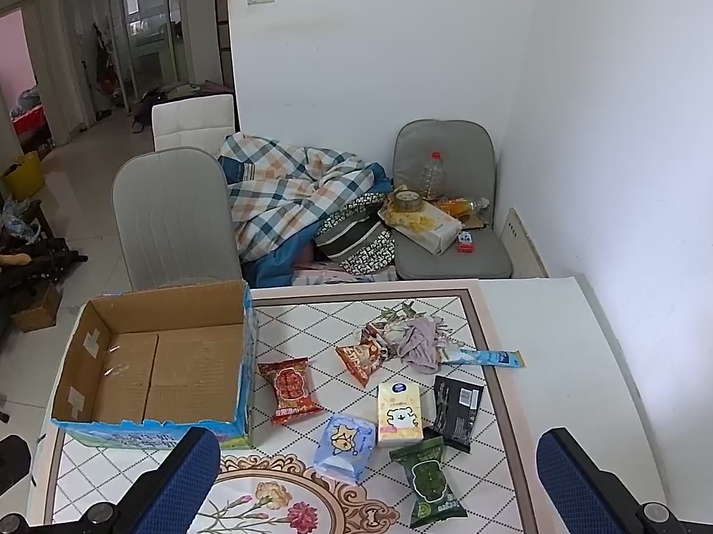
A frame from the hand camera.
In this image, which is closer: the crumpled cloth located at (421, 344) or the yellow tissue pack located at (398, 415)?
It's the yellow tissue pack.

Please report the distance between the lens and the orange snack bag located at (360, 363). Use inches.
It's roughly 23.0 inches from the lens.

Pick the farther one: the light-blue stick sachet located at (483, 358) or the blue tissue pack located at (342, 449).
Probably the light-blue stick sachet.

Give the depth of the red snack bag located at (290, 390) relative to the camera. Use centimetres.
Estimated at 56.0 centimetres.

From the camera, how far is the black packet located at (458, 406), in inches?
It's 22.4 inches away.

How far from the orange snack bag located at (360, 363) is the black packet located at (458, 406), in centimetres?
I get 16.7 centimetres.

